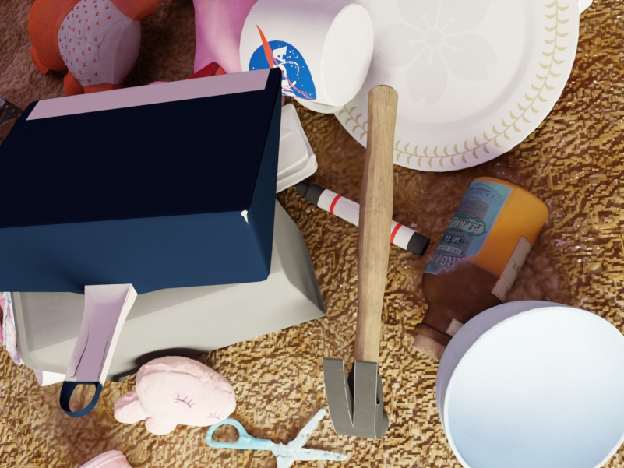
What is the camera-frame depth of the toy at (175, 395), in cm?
65.5
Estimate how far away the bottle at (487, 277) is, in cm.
60.7
